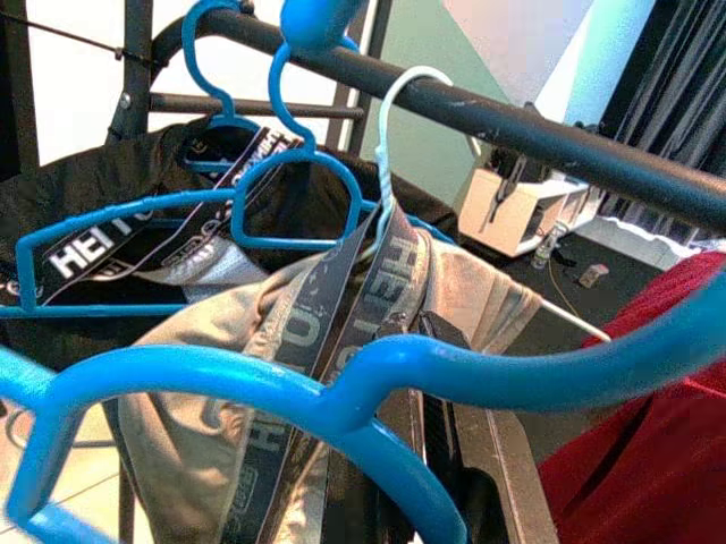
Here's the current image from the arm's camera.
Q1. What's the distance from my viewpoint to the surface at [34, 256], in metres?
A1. 0.265 metres.

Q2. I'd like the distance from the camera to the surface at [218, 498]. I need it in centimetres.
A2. 15.8 centimetres.

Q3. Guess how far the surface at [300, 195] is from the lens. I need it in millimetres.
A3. 326 millimetres.

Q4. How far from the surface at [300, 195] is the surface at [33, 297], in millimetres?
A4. 174 millimetres.

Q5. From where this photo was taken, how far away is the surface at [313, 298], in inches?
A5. 6.5 inches.

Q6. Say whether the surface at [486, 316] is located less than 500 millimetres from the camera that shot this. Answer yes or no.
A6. Yes.

